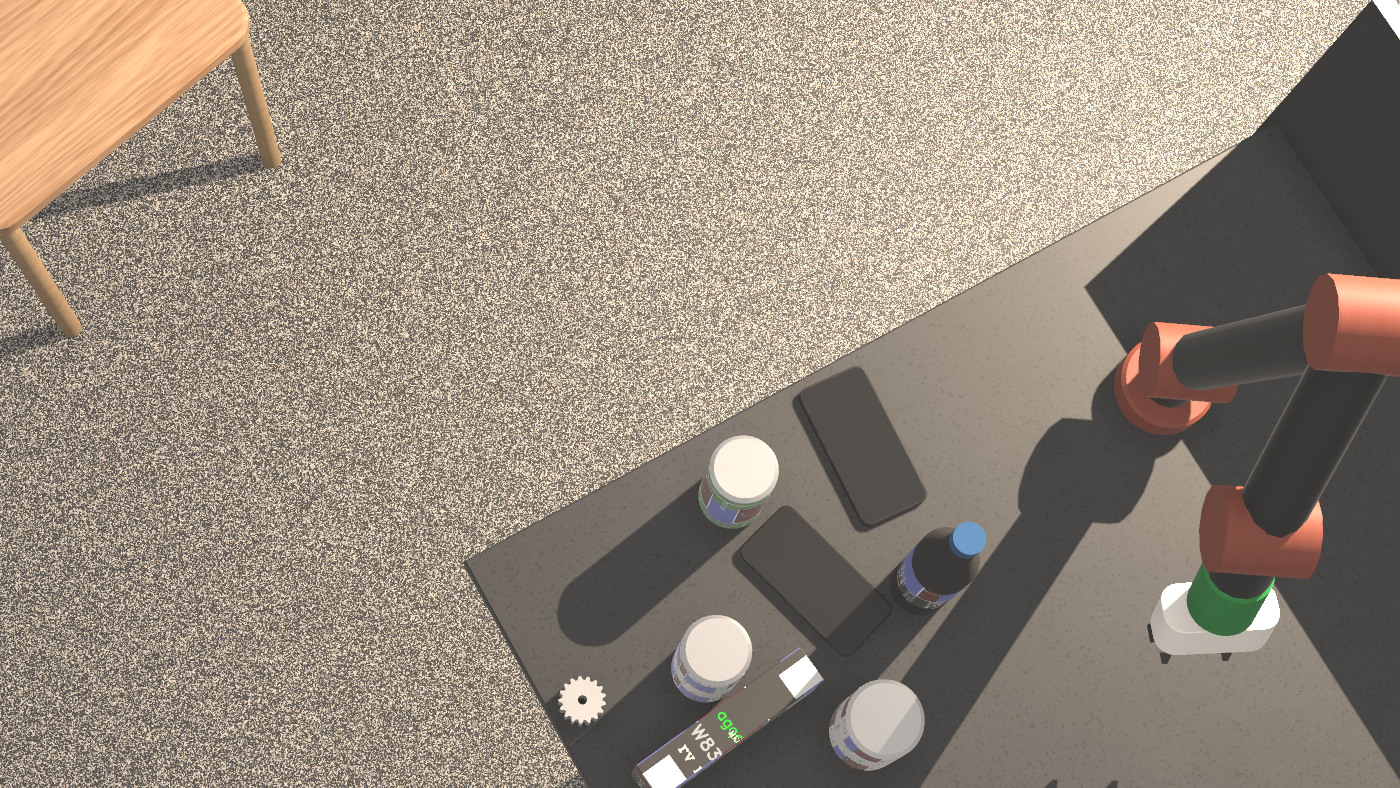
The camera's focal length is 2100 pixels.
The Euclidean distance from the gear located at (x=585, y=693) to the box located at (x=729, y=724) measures 15 cm.
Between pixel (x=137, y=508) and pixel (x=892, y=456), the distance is 130 cm.
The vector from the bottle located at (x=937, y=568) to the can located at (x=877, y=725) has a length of 16 cm.
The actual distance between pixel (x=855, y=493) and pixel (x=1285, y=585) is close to 45 cm.
